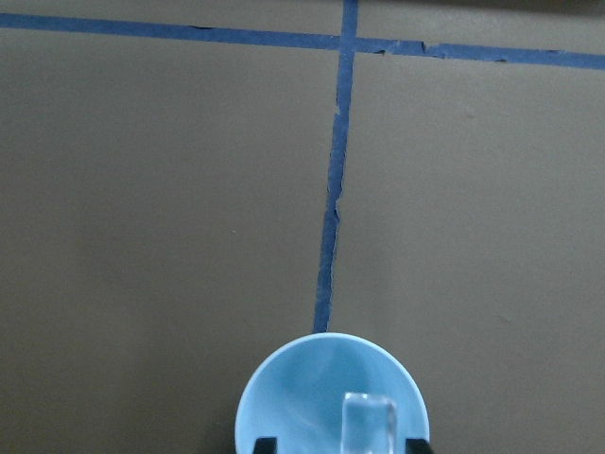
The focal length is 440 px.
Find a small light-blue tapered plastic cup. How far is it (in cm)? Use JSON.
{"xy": [293, 396], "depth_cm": 23.8}
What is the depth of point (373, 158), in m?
0.272
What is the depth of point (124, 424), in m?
0.258
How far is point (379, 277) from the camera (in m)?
0.263
